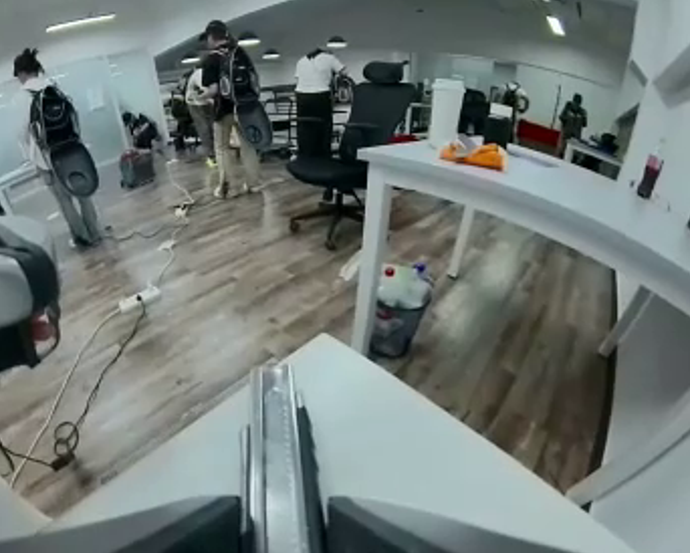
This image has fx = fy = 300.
Comparing how far the surface at (120, 235) and the surface at (465, 325) are from the camera, the farther is the surface at (120, 235).
Relative to the camera, the surface at (519, 198) sits at a depth of 0.60 m.
The distance from the camera to the surface at (549, 332) is 1.42 m.
The actual distance between the surface at (51, 376) and the surface at (354, 132) is close to 2.04 m.
